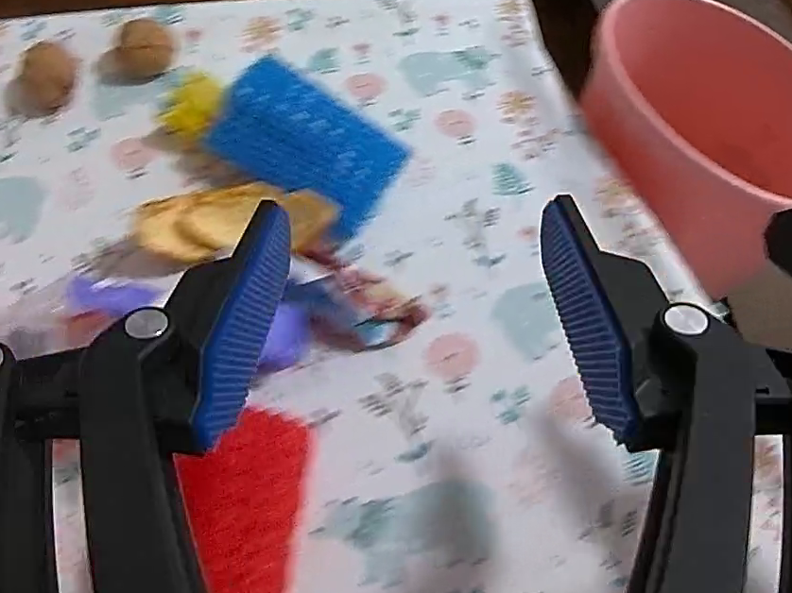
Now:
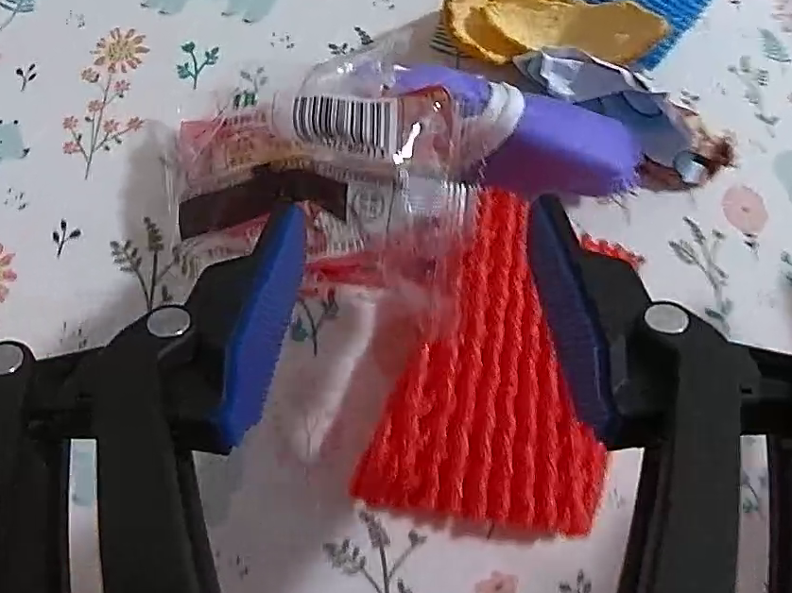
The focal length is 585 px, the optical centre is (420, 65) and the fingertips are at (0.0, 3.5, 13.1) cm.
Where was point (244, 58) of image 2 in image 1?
[15, 273]
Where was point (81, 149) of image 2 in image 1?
out of view
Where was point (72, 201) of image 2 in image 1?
out of view
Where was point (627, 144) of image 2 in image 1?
[303, 323]
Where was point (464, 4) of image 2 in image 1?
[164, 216]
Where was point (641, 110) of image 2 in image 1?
[311, 292]
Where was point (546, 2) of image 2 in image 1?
[239, 199]
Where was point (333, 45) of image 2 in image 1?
[77, 257]
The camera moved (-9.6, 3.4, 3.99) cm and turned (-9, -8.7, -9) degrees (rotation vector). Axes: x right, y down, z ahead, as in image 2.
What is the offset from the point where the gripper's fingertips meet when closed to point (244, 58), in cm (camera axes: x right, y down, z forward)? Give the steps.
Match in image 1: (15, 273)
Lens distortion: too large to triangulate
Depth ≈ 20.0 cm
Right of the camera ≈ -6.2 cm
Down from the camera ≈ -0.3 cm
Offset = (right, down, depth) - fingertips = (-6.2, -0.3, 20.0) - (0.0, 3.5, 13.1) = (-6.2, -3.8, 6.9) cm
Would closing now pinch that exact spot? no
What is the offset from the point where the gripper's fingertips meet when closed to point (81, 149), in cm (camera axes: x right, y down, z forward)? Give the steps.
Match in image 1: out of view, so can't triangulate
Depth ≈ 16.5 cm
Right of the camera ≈ -11.0 cm
Down from the camera ≈ 2.7 cm
Offset = (right, down, depth) - fingertips = (-11.0, 2.7, 16.5) - (0.0, 3.5, 13.1) = (-11.0, -0.8, 3.4) cm
Would closing now pinch that exact spot? no
